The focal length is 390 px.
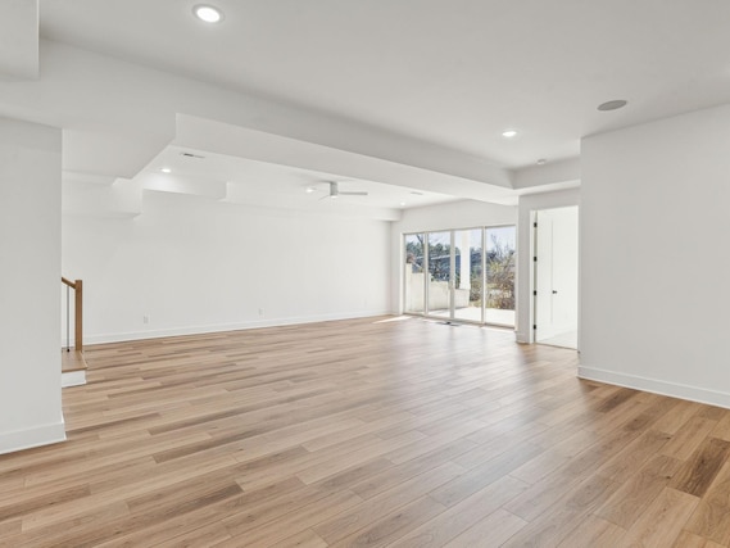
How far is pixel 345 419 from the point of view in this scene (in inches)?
132

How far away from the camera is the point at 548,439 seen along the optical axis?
2998 millimetres

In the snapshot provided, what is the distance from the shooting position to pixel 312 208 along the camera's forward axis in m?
8.61

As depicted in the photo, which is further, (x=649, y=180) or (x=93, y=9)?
(x=649, y=180)

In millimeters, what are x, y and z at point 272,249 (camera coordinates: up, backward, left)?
(537, -8592, 2056)

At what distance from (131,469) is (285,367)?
263 cm

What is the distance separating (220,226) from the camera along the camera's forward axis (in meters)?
7.81

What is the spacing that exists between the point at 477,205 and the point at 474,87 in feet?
18.1

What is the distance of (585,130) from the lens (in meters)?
4.42

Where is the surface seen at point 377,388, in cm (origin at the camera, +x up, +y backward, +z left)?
(-122, -420, -13)

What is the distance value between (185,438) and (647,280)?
4.65m

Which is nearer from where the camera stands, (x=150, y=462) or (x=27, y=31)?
(x=27, y=31)

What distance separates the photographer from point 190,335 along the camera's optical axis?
7268 millimetres

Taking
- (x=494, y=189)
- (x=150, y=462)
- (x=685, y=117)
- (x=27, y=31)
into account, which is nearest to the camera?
(x=27, y=31)

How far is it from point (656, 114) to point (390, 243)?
7.26 metres

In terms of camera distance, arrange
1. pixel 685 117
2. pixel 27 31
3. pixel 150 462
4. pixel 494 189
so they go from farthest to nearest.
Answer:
pixel 494 189 → pixel 685 117 → pixel 150 462 → pixel 27 31

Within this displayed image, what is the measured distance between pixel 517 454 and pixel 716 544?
1028 millimetres

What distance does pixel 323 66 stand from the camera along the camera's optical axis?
9.78 feet

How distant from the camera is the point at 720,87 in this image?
11.2 feet

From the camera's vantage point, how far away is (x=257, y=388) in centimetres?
417

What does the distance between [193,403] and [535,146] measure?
4912 millimetres

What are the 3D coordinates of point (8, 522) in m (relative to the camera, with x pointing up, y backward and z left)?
(-1.26, -1.91, 1.81)

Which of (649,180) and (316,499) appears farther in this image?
(649,180)
